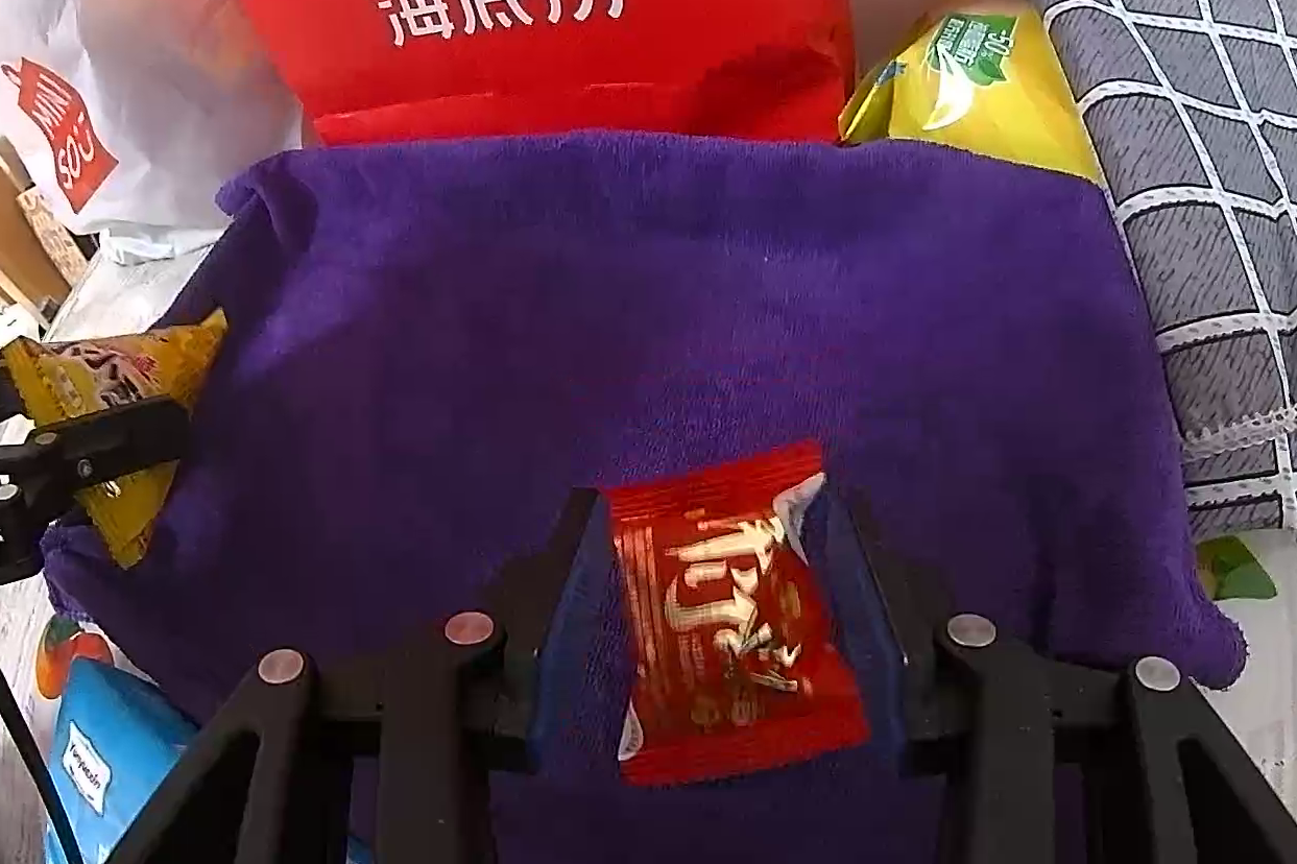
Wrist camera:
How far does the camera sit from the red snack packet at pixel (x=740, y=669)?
Approximately 0.114 meters

